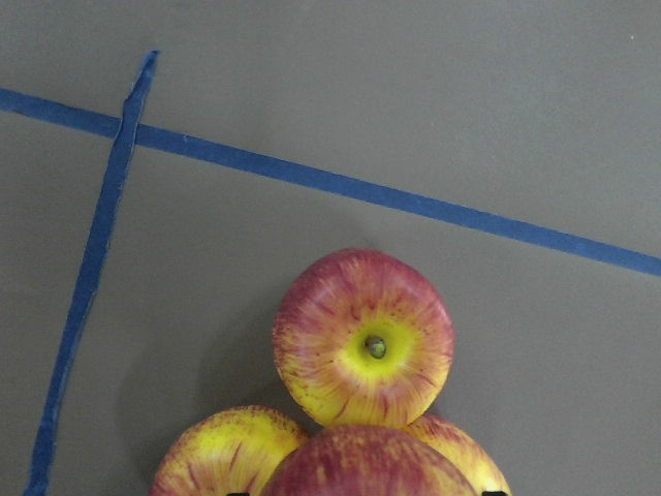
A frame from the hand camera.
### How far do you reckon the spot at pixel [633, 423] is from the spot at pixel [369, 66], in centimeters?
roughly 23 cm

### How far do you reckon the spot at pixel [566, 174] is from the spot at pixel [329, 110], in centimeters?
roughly 13 cm

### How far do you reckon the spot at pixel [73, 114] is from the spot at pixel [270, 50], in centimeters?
roughly 9 cm

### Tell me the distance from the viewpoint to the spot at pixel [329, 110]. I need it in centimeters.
roughly 23 cm

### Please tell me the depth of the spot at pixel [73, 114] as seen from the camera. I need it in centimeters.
roughly 22 cm

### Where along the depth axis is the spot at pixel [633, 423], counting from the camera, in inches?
roughly 10 in

